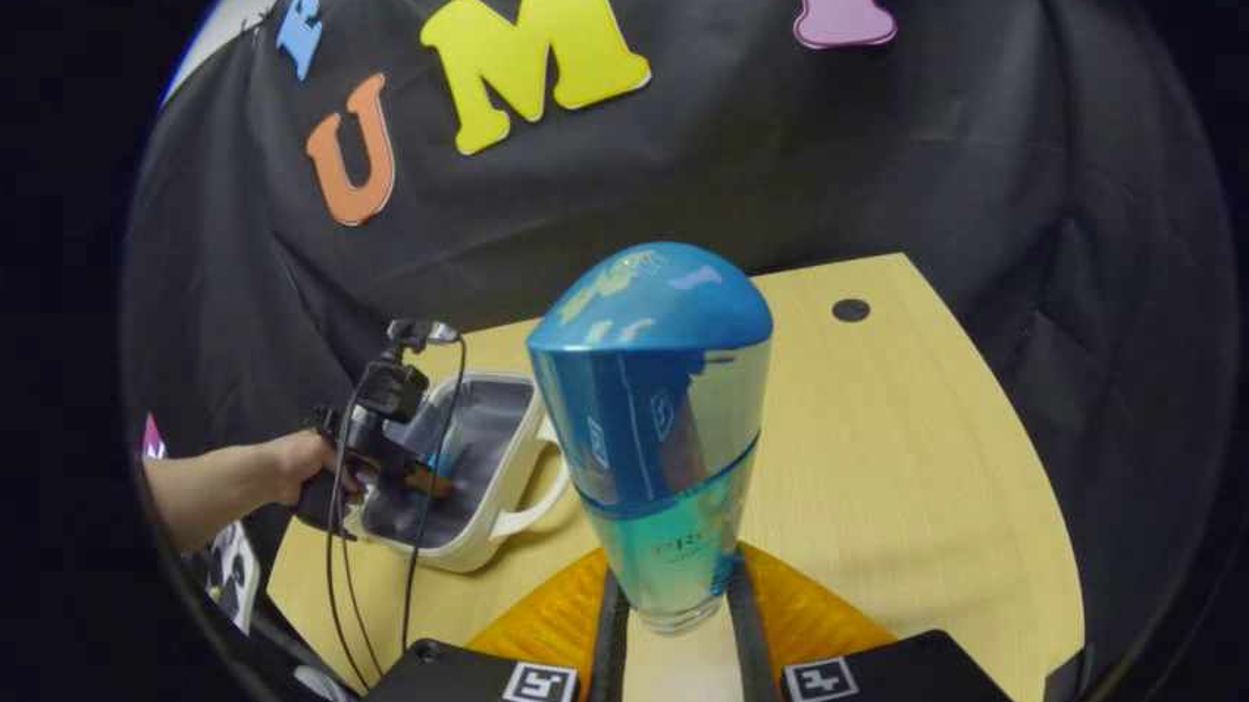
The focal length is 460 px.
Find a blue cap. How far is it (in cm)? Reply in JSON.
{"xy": [651, 341], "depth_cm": 6.3}
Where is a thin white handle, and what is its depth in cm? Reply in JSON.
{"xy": [515, 520], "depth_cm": 42.0}
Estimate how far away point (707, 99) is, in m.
0.566
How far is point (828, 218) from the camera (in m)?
0.692
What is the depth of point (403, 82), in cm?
60.7
